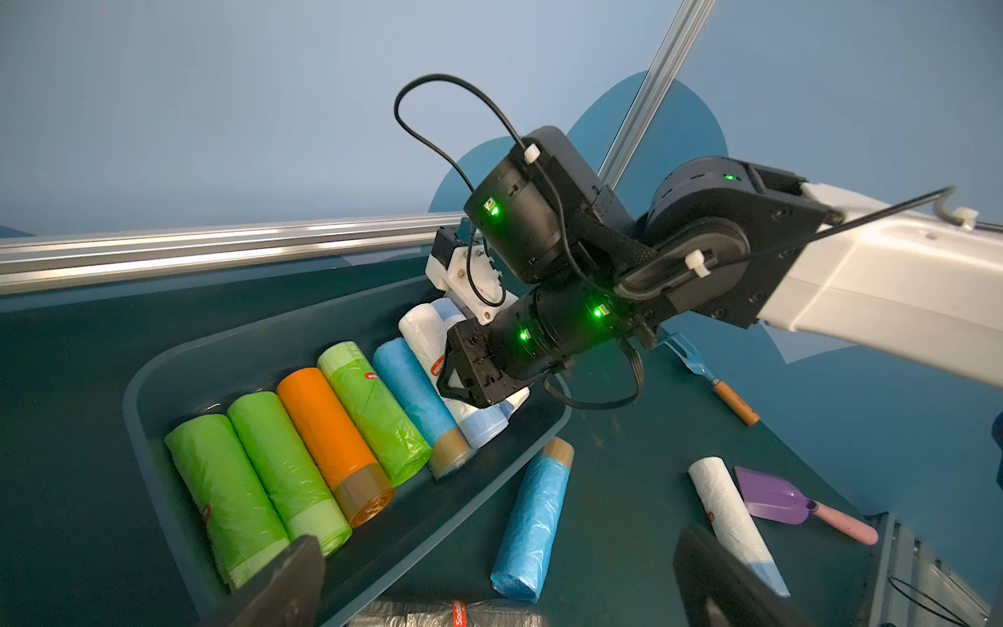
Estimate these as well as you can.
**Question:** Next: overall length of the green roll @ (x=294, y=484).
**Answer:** Around 14.7 centimeters.

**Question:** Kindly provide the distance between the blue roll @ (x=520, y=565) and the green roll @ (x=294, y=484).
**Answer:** Around 19.5 centimeters.

